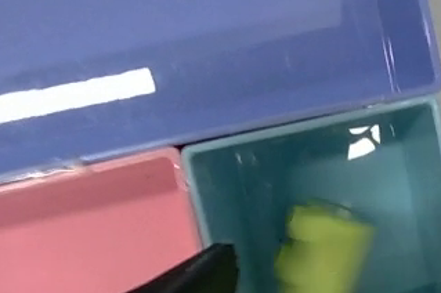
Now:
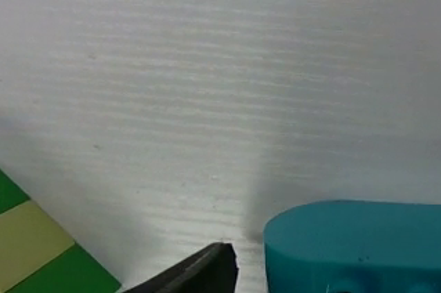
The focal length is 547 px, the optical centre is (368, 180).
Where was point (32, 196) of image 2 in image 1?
out of view
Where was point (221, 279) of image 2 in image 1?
on the gripper
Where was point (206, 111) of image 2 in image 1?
out of view
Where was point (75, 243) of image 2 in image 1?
out of view
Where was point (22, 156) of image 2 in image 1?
out of view
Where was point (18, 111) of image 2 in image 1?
out of view
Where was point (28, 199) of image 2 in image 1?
out of view
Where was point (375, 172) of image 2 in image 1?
out of view
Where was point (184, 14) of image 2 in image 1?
out of view
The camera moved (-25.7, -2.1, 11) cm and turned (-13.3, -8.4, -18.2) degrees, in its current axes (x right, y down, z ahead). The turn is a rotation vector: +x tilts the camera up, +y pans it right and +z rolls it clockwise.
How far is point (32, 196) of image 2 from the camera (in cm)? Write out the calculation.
Same point in image 1: out of view, so can't triangulate
Estimated depth ~ 16.2 cm
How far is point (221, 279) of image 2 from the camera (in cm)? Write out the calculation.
Same point in image 1: it moves with the camera, so can't triangulate
Estimated depth ~ 13.9 cm
